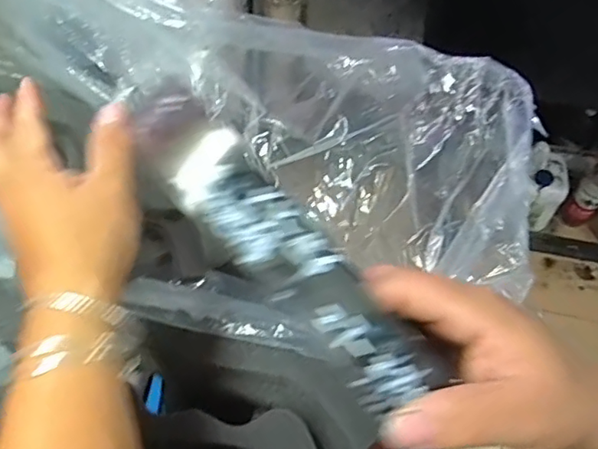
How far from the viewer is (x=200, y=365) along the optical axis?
0.418 metres

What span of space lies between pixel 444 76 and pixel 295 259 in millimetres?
442

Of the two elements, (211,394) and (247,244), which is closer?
(247,244)

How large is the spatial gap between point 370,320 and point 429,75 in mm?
437

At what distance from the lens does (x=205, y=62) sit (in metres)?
0.533

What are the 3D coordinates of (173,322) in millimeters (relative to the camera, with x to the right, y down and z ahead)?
(-94, 73, 425)

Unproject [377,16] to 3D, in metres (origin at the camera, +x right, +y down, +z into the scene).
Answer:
(0.226, -0.601, 1.634)

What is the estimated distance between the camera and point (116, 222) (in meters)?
0.308

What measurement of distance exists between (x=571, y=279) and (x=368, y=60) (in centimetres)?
153.4

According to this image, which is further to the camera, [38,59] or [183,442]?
[38,59]

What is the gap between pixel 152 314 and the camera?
1.384 feet

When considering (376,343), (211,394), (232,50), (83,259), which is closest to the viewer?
(376,343)

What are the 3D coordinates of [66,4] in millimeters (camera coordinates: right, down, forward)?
(-191, -181, 465)

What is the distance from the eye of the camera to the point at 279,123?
55.4 centimetres

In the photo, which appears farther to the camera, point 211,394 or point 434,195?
point 434,195

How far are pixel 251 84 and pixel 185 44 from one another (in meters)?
0.071

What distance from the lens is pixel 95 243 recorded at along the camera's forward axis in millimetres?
301

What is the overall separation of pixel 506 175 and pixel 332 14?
1.331 m

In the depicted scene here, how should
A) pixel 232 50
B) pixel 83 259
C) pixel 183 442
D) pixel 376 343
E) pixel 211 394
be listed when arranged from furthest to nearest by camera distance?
pixel 232 50, pixel 211 394, pixel 183 442, pixel 83 259, pixel 376 343

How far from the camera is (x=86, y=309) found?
28.8 centimetres

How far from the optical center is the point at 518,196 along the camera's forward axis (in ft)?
1.666

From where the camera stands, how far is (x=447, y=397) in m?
0.226

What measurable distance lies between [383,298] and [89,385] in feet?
0.496
